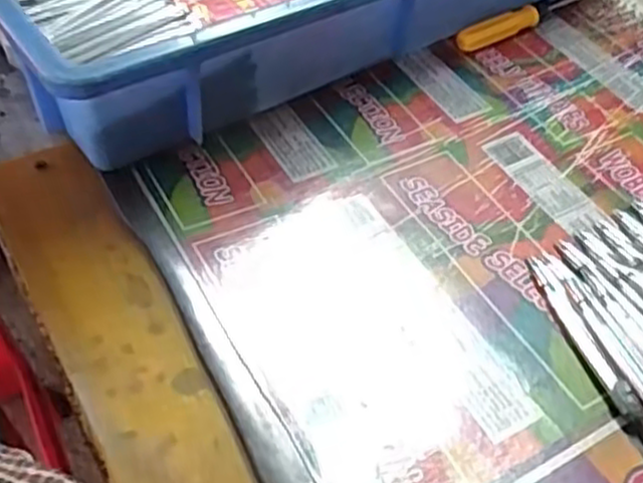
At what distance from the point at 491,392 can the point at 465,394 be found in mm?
12

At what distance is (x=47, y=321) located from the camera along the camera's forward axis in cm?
37.1

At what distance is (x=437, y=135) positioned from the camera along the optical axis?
1.529ft

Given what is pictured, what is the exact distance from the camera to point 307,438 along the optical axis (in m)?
0.331

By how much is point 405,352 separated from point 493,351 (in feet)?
0.140

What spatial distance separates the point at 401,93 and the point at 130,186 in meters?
0.182

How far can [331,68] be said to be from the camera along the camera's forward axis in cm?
45.9

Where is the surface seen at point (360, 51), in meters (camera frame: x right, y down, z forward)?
(0.023, -0.115, 0.462)

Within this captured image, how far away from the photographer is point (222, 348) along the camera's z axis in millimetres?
359

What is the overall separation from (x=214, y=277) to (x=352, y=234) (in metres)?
0.074

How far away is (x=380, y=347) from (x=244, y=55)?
16.8 cm

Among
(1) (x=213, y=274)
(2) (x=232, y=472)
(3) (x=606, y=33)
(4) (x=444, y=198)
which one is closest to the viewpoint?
(2) (x=232, y=472)

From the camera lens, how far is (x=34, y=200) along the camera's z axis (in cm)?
41.5

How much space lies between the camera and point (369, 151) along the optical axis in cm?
45.6

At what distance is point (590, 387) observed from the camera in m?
0.355

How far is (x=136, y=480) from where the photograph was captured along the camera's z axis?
1.053ft

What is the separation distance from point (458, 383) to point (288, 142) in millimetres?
179

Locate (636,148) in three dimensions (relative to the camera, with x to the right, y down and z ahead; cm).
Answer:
(19.2, -5.7, 46.3)

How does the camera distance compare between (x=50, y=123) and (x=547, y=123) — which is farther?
(x=547, y=123)

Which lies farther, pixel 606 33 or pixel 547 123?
pixel 606 33

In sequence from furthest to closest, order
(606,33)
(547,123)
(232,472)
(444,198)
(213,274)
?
(606,33) > (547,123) > (444,198) > (213,274) > (232,472)

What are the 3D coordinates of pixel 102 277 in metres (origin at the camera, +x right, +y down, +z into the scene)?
(-0.106, 0.017, 0.387)

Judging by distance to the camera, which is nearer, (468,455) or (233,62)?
(468,455)
